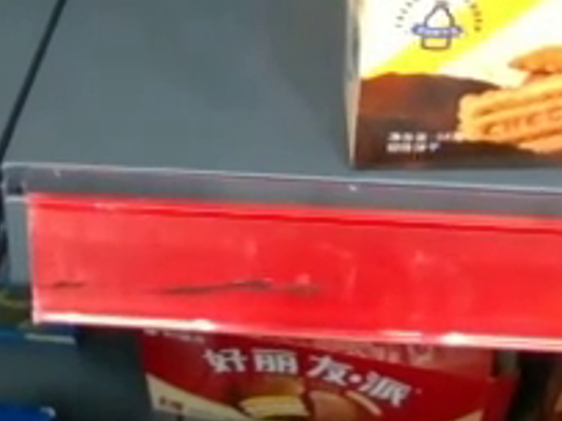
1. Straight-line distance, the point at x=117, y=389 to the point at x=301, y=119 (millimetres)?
approximately 443 mm
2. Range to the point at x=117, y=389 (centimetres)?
approximately 66.8 cm
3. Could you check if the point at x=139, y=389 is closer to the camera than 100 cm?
yes
